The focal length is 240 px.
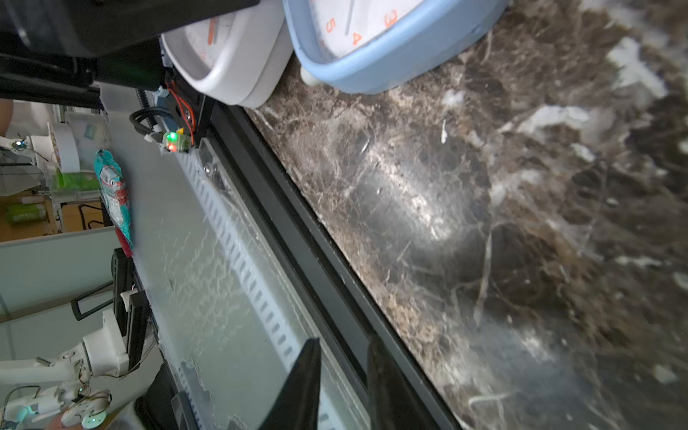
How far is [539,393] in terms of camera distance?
0.345ft

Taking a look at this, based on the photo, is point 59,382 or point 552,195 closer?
point 552,195

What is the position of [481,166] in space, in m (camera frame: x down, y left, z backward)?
(-0.019, -0.061, -0.106)

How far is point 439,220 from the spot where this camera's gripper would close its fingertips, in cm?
7.2

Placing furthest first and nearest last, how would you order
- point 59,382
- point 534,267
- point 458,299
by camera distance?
1. point 59,382
2. point 458,299
3. point 534,267

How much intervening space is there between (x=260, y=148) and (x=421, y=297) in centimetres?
15.9

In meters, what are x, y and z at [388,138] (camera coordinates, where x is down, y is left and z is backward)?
(-0.038, -0.025, -0.130)

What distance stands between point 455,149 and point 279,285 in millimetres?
164

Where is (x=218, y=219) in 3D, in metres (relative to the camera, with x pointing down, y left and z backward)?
(0.006, 0.131, -0.254)

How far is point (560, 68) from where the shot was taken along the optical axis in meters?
0.086

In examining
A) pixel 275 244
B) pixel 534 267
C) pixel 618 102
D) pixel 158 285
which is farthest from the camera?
pixel 158 285

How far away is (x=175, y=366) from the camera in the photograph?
45.4 centimetres

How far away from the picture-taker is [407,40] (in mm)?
83

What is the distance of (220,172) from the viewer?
0.771 ft

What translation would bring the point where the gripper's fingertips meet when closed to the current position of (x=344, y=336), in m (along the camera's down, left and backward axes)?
(0.030, -0.001, -0.074)

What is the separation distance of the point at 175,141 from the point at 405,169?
0.784ft

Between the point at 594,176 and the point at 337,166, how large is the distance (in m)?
0.117

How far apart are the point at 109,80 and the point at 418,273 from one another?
32.7 centimetres

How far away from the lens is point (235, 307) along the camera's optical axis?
263 millimetres

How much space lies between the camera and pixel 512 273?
0.105 meters

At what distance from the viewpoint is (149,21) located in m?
0.097

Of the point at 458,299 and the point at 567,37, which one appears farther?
the point at 458,299

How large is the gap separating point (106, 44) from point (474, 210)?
6.38 inches

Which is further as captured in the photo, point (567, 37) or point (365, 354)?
point (365, 354)

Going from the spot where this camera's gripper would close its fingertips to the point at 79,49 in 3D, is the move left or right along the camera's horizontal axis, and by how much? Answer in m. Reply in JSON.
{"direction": "left", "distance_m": 0.096}

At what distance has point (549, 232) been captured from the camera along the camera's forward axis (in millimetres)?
95

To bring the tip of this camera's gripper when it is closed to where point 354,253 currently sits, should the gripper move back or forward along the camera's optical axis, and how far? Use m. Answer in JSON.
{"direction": "forward", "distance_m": 0.061}
